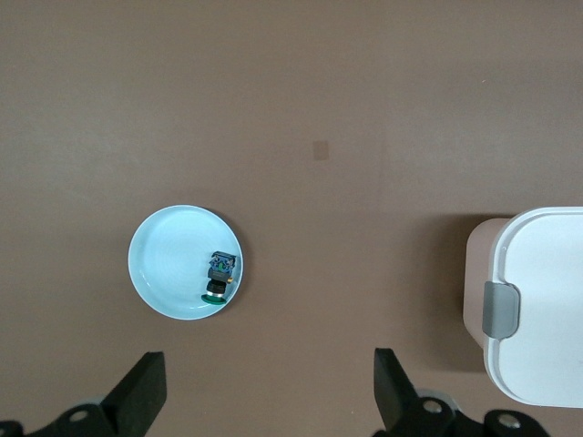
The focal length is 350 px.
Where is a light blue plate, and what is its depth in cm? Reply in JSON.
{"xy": [173, 246], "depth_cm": 57.1}
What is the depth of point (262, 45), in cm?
53.4
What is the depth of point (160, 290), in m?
0.580
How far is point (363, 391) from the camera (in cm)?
58.1
